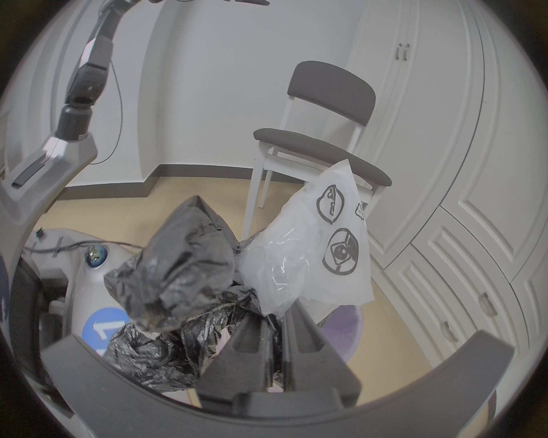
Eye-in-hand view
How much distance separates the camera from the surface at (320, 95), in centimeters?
49.6cm.

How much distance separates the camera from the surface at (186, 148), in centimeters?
83.5cm.

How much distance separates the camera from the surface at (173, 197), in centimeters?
74.2cm.

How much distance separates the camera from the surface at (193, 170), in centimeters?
93.8cm.

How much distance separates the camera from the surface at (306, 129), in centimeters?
104.2cm.

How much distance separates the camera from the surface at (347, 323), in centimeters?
22.0cm.

